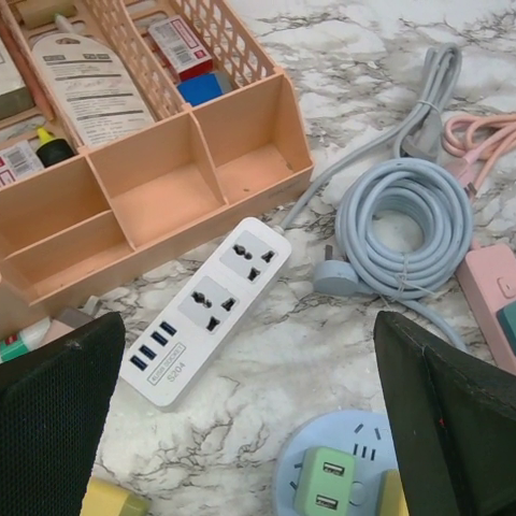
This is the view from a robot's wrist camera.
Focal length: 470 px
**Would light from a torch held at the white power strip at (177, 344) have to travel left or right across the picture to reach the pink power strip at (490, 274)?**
right

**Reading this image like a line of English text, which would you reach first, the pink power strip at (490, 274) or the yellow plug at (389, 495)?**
the yellow plug

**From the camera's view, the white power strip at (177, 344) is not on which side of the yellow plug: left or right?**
right

